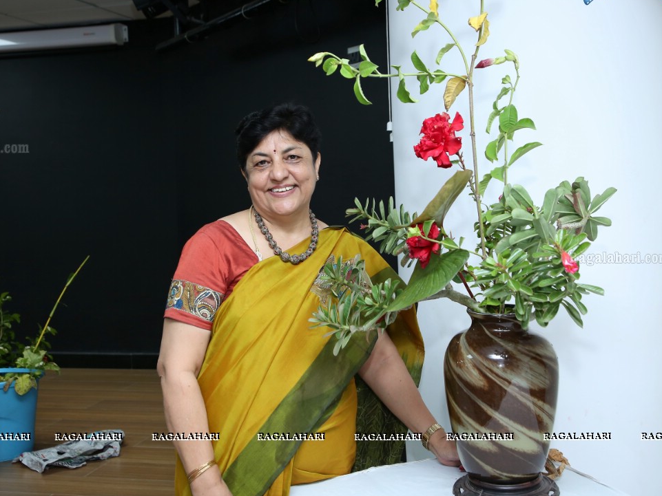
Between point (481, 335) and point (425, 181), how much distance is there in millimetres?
586

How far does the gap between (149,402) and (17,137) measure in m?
2.87

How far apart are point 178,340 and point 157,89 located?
466cm

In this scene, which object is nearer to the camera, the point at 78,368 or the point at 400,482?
the point at 400,482

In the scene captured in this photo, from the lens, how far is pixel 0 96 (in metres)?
6.10

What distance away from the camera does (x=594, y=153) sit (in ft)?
4.53

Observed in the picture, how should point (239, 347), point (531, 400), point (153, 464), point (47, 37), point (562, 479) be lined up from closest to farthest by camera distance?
point (531, 400), point (562, 479), point (239, 347), point (153, 464), point (47, 37)

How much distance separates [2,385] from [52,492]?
2.22 ft

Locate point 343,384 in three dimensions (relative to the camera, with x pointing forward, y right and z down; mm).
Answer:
(1537, 27, 299)

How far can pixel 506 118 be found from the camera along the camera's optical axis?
3.47ft

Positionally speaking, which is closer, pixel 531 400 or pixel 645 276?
pixel 531 400

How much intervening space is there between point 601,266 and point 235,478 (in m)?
0.87

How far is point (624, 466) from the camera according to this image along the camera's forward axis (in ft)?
4.67

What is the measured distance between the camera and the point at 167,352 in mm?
1514

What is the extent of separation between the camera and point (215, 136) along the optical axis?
543 centimetres

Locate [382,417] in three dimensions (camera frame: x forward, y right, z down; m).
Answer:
(1.71, 0.13, 0.41)

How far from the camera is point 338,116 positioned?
4.57m

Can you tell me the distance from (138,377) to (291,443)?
14.2 ft

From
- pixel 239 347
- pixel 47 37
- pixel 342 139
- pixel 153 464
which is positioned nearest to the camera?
pixel 239 347

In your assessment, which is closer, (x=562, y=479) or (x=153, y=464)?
(x=562, y=479)

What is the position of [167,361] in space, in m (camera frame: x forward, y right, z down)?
(1.51, -0.35, 0.24)

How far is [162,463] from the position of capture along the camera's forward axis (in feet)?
11.6

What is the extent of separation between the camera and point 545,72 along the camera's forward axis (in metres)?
1.38
